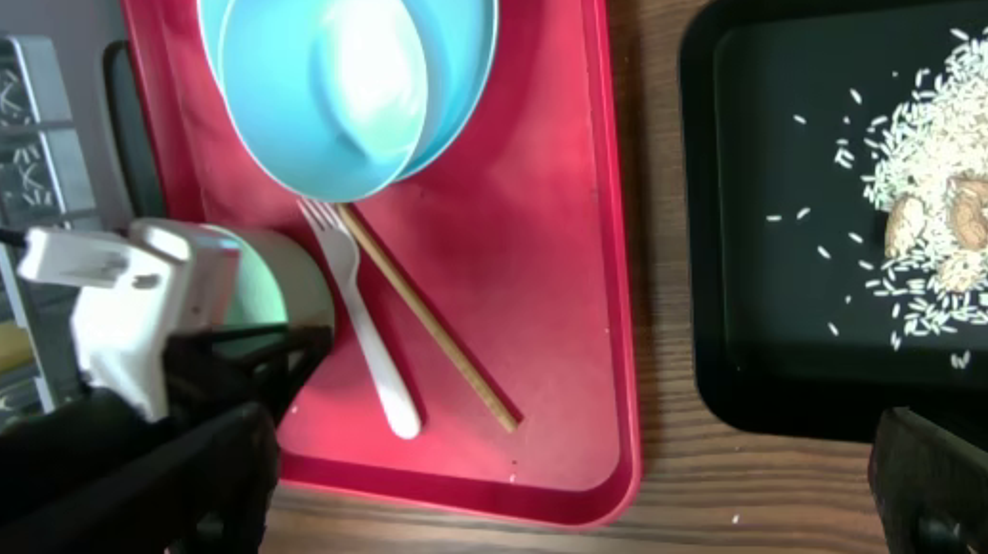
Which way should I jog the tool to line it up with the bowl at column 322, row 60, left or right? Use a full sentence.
With the gripper as reference, the bowl at column 322, row 60 sits to the left.
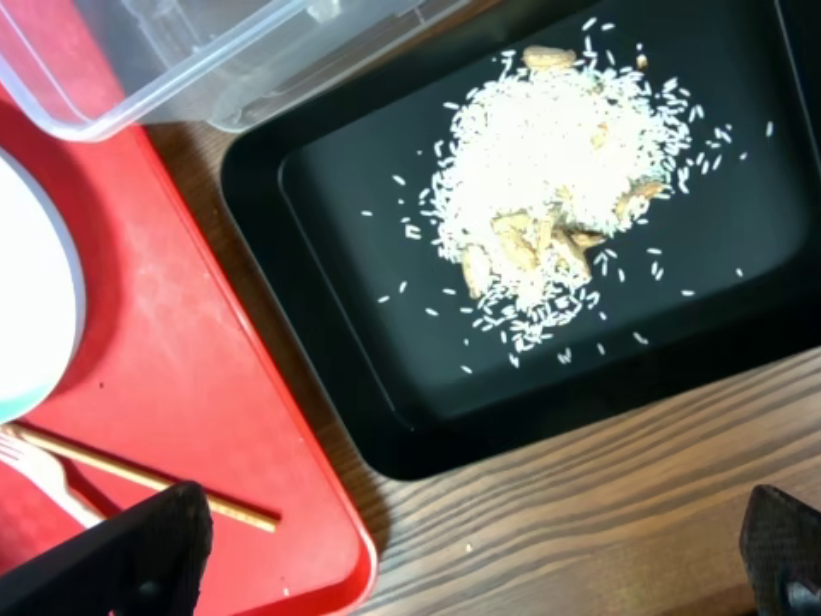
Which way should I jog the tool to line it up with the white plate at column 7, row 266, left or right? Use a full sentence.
With the gripper as reference, the white plate at column 7, row 266 sits to the left.
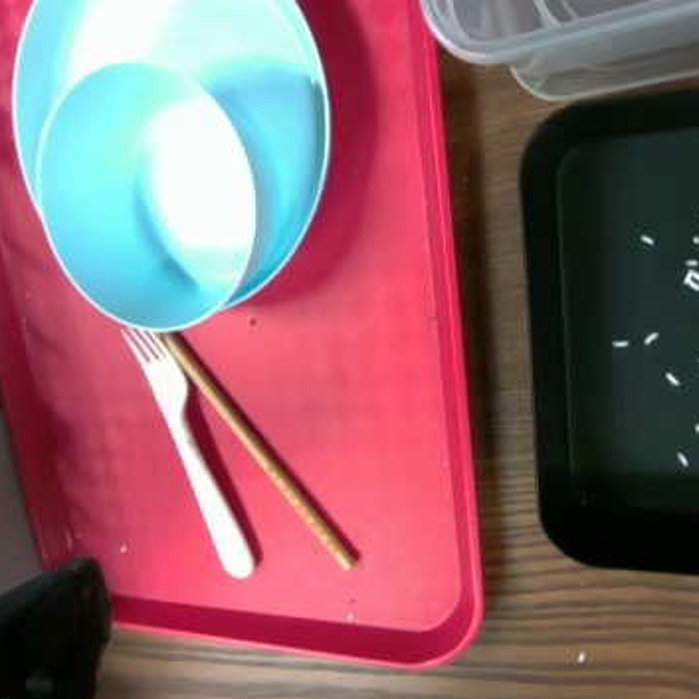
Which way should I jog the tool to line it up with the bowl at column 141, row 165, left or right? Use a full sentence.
With the gripper as reference, the bowl at column 141, row 165 sits to the left.
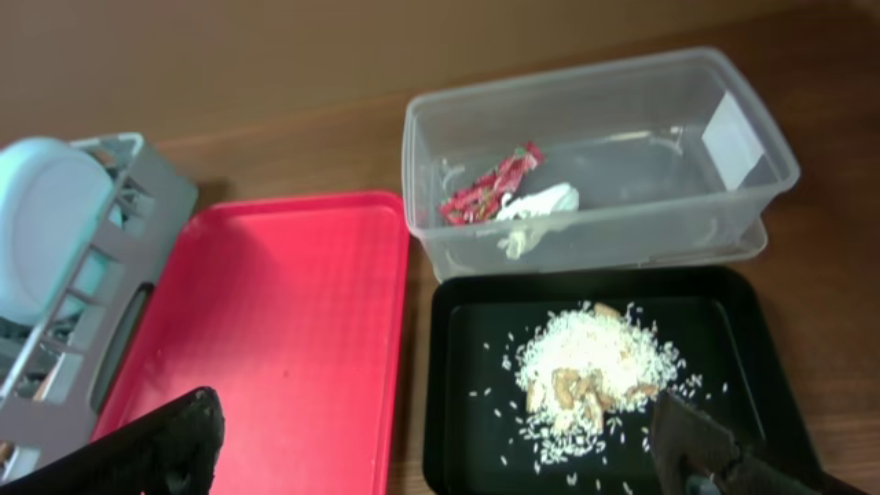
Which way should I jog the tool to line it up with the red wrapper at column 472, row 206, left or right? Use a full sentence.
With the gripper as reference, the red wrapper at column 472, row 206 sits to the right.
